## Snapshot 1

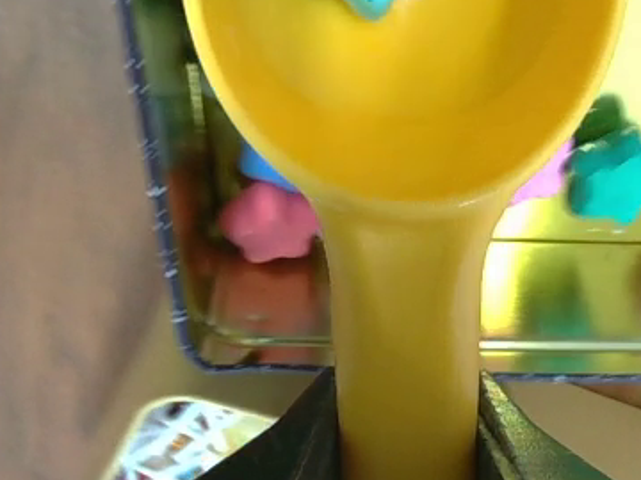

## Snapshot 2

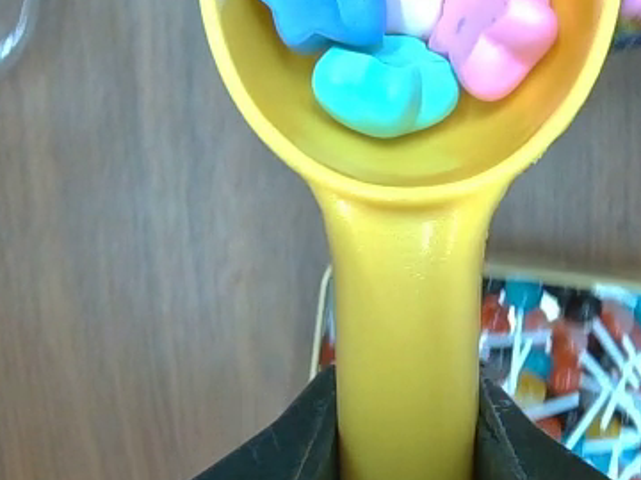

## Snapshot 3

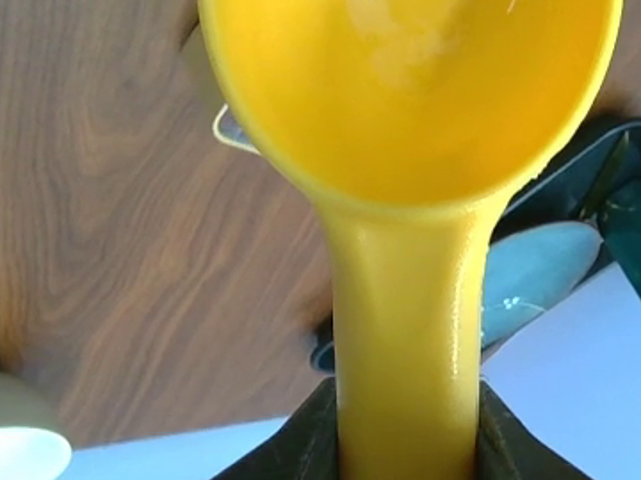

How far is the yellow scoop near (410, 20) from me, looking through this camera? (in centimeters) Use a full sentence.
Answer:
The distance from the camera to the yellow scoop near (410, 20) comes out to 10.6 cm.
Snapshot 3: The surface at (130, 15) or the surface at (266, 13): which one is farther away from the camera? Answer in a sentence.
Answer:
Of the two, the surface at (130, 15) and the surface at (266, 13), the farther is the surface at (130, 15).
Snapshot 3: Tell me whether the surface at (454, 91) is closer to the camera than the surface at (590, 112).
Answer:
Yep
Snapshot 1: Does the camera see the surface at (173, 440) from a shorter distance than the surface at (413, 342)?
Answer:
Nope
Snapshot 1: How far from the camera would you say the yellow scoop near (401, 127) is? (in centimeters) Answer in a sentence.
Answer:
Measured from the camera, the yellow scoop near (401, 127) is 10.5 cm away.
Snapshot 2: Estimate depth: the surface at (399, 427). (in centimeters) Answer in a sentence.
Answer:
The distance between the lens and the surface at (399, 427) is 10.0 cm.
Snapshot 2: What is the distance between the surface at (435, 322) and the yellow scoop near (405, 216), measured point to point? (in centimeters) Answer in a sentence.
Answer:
distance from the surface at (435, 322) to the yellow scoop near (405, 216) is roughly 1.6 cm
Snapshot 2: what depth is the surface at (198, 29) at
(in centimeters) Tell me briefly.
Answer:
The depth of the surface at (198, 29) is 26.6 cm.
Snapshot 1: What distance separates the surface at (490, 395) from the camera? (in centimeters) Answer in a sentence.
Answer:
The distance from the camera to the surface at (490, 395) is 11.8 cm.
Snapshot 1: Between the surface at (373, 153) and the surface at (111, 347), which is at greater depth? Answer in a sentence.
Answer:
For the surface at (373, 153) versus the surface at (111, 347), the deeper object is the surface at (111, 347).
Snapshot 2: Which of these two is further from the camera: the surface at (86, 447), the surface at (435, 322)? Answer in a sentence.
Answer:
Of the surface at (86, 447) and the surface at (435, 322), the one farther from the camera is the surface at (86, 447).
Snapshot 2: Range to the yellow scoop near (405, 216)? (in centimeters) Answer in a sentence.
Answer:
In camera coordinates, the yellow scoop near (405, 216) has a depth of 9.5 cm.
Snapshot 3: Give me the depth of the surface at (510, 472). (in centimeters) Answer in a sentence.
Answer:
The distance from the camera to the surface at (510, 472) is 8.5 cm.
